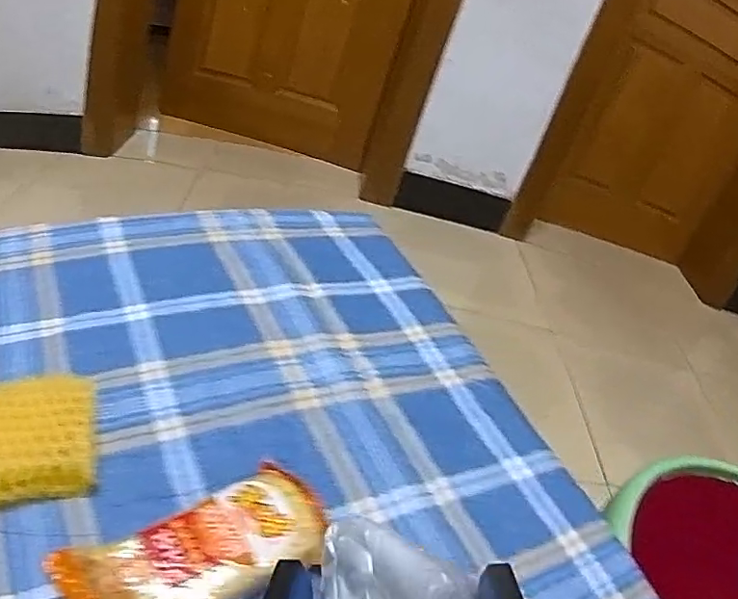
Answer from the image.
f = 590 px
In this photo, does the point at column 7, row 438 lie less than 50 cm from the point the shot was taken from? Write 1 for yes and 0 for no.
1

